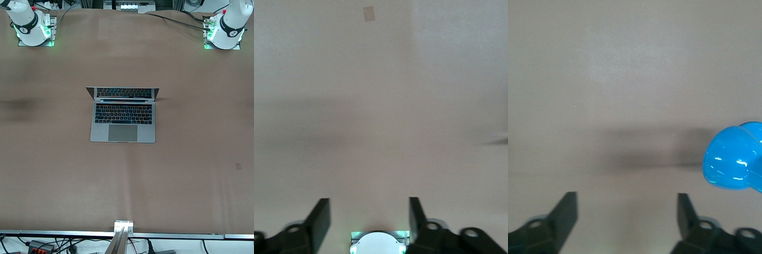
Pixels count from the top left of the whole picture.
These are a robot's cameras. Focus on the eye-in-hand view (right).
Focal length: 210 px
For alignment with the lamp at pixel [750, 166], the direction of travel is right.
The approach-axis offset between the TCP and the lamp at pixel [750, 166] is 154 mm.
